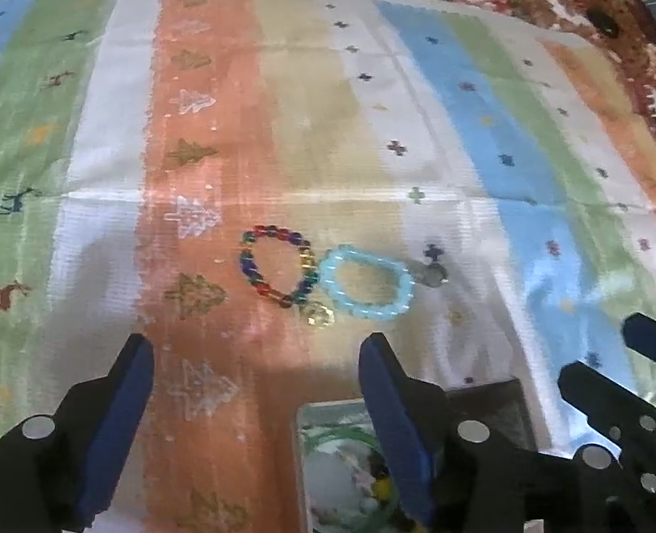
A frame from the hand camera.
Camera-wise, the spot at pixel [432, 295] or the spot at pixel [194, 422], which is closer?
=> the spot at pixel [194, 422]
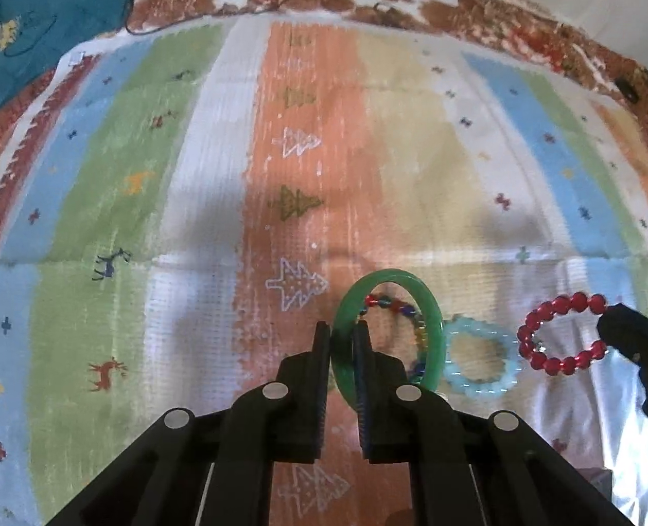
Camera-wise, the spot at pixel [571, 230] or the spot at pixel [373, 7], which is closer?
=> the spot at pixel [571, 230]
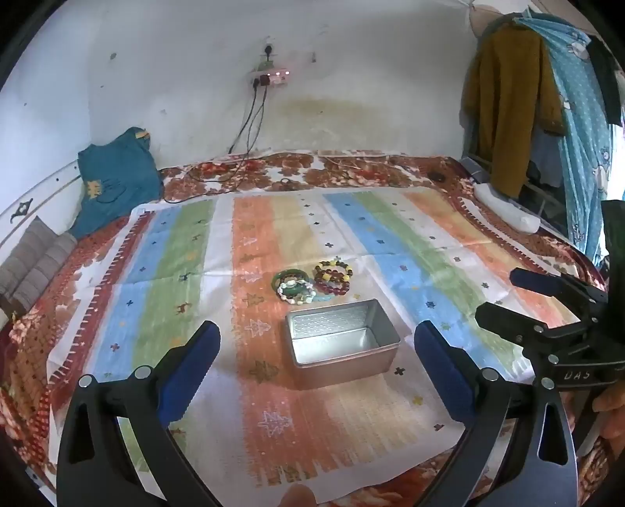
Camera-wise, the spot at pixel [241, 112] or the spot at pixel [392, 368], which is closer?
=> the spot at pixel [392, 368]
